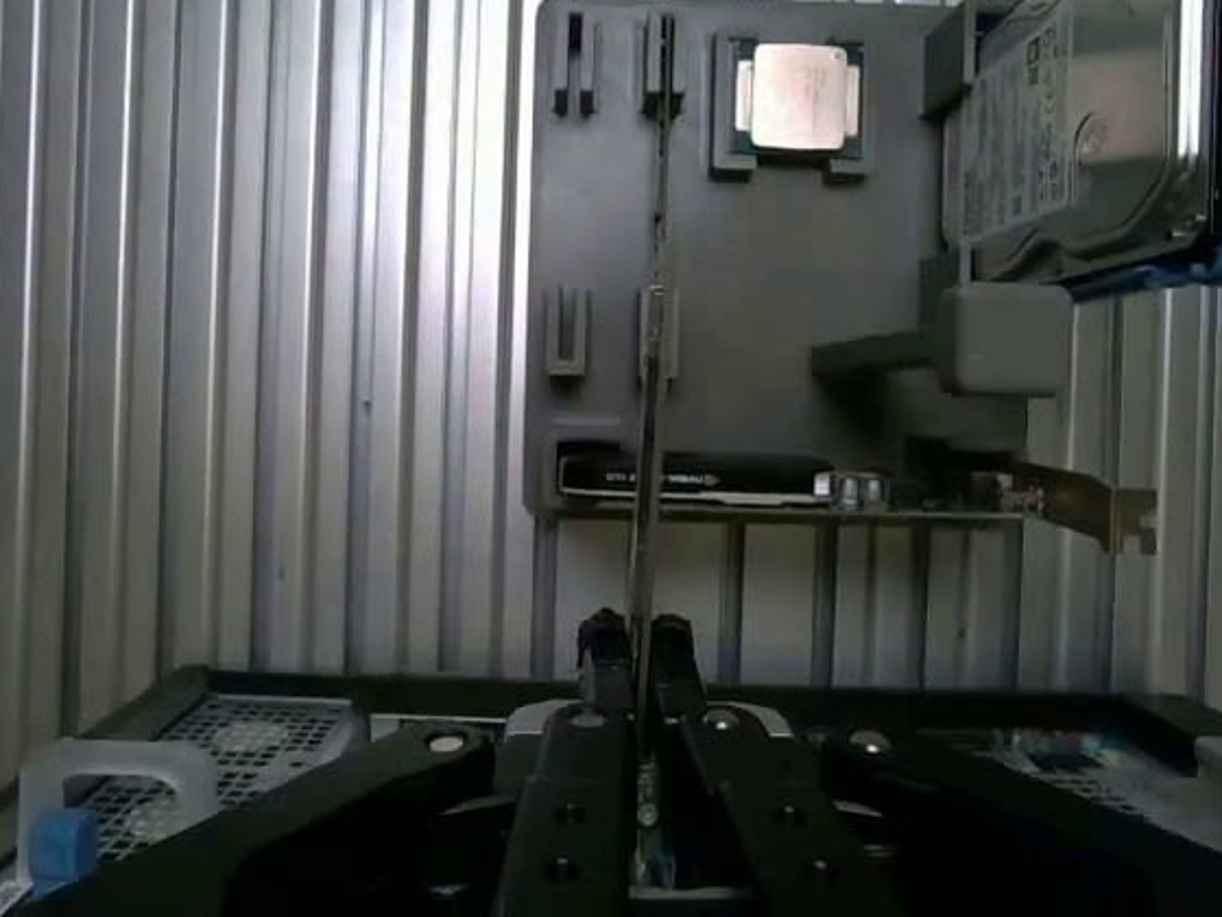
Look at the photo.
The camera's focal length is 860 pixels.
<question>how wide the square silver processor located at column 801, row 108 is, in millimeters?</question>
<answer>39</answer>
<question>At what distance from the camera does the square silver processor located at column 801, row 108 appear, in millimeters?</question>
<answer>336</answer>
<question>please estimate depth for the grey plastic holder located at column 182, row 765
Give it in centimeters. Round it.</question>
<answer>23</answer>
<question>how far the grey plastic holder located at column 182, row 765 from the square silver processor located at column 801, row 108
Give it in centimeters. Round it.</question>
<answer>31</answer>
